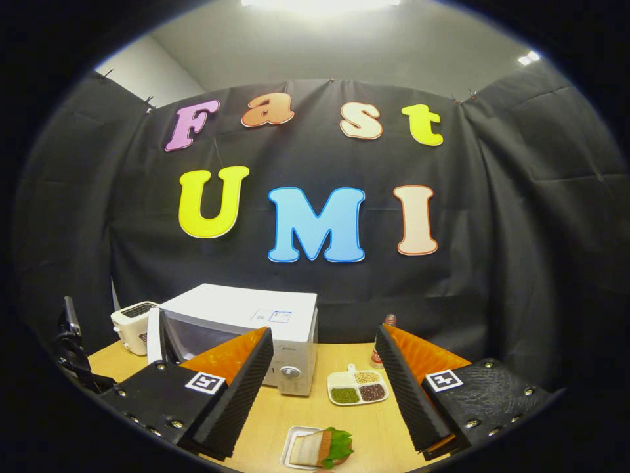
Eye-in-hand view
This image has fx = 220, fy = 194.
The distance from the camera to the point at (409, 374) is 73 millimetres.
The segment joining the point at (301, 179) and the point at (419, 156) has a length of 495 millimetres.
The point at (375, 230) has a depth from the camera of 735 millimetres.
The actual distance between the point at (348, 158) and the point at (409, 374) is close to 784 millimetres.
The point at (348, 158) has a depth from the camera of 736 millimetres.
